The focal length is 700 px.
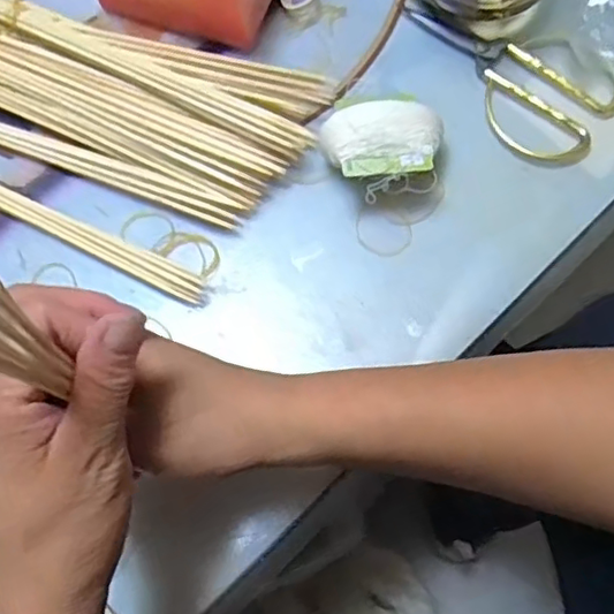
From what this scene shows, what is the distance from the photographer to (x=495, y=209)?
45.7 centimetres

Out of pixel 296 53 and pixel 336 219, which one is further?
pixel 296 53

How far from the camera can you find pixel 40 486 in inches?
10.10

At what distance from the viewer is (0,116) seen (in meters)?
0.48

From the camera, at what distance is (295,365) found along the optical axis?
1.418 ft

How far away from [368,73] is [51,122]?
0.21m

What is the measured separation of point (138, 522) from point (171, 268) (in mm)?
158

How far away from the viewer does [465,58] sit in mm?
499

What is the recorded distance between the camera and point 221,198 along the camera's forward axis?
18.32 inches

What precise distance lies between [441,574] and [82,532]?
2.043 ft

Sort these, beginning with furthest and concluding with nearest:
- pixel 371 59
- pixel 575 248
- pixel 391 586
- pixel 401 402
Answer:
pixel 391 586, pixel 371 59, pixel 575 248, pixel 401 402

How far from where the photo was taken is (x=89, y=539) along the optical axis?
0.26 m

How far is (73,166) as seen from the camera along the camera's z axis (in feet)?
1.57

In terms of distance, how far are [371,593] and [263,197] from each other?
486 millimetres

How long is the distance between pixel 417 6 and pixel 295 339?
0.26m

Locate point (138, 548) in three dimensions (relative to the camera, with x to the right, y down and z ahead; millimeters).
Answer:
(-98, 142, 406)

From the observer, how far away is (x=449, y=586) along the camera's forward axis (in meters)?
0.78

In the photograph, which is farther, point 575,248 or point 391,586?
point 391,586

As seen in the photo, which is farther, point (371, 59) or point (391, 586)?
point (391, 586)

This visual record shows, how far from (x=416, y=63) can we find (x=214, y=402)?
31.1 centimetres

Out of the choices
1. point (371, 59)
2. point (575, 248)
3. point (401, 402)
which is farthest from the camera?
point (371, 59)

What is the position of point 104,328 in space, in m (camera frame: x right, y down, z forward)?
(-0.074, 0.009, 0.263)

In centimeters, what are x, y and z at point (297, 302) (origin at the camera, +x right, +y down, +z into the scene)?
(-0.5, -0.2, 44.8)
